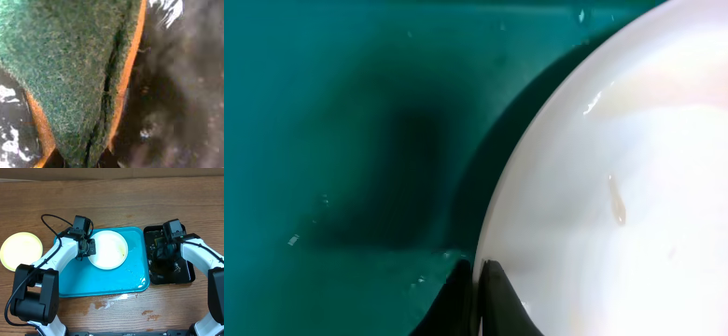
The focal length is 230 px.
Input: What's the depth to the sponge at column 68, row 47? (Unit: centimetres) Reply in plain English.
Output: From where the picture was taken, the sponge at column 68, row 47 is about 8.0 centimeters away.
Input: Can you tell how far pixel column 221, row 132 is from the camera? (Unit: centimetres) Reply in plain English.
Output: The picture puts pixel column 221, row 132 at a depth of 10.0 centimeters.
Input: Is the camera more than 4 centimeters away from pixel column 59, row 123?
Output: yes
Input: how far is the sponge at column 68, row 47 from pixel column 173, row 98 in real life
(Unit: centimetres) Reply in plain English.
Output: In the real scene, pixel column 173, row 98 and the sponge at column 68, row 47 are separated by 4.5 centimeters, point to point.
